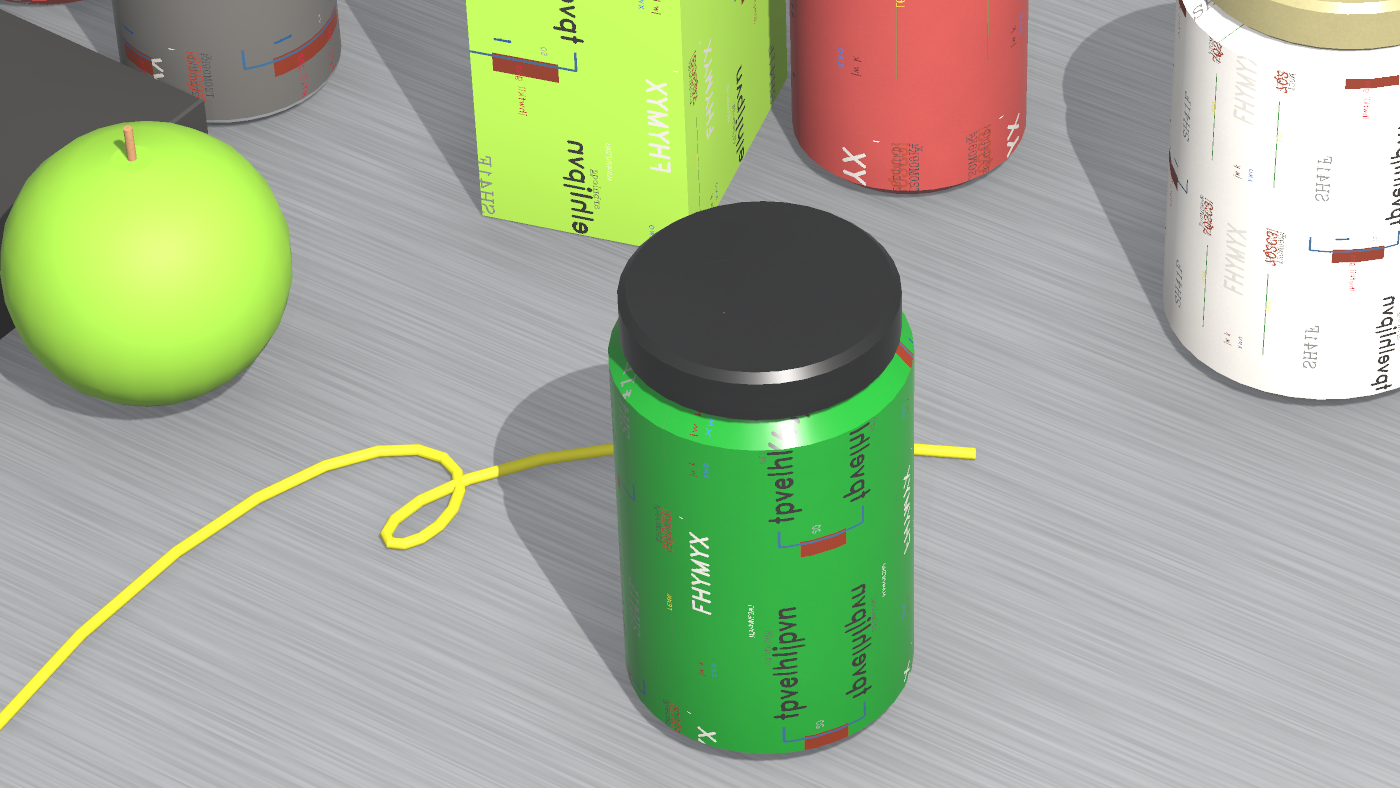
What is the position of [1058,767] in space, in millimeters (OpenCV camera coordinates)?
(90, 93, 1154)

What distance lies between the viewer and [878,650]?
1.146 metres

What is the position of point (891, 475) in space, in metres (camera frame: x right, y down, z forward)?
(0.046, 0.020, 1.114)

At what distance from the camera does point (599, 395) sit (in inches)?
49.87

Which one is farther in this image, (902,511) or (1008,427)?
(1008,427)

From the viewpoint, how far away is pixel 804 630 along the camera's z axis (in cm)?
112.6

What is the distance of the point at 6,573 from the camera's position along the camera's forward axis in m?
1.220

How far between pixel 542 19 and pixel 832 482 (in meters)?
0.226

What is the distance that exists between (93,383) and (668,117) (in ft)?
0.576

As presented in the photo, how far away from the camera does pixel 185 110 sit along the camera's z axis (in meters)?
1.324

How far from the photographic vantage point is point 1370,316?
1.229 metres

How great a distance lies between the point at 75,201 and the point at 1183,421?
0.997 ft

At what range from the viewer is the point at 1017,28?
4.283ft

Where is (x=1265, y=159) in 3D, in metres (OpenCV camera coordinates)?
(0.147, -0.061, 1.201)

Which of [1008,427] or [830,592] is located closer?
[830,592]

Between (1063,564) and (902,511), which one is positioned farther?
(1063,564)

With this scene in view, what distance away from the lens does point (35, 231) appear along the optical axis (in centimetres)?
123.0

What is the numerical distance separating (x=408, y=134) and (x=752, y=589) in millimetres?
289

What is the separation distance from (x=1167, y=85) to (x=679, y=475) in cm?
32.1

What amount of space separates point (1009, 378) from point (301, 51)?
24.0cm

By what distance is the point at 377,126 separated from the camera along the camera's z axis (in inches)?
53.59
